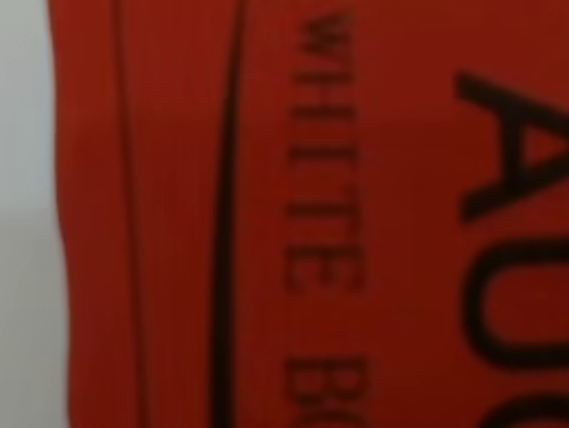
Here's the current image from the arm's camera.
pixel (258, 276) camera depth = 9.8 centimetres
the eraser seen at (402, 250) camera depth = 9.7 centimetres
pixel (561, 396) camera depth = 9.7 centimetres
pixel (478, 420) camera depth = 9.7 centimetres
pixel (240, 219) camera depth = 9.7 centimetres
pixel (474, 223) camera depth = 9.6 centimetres
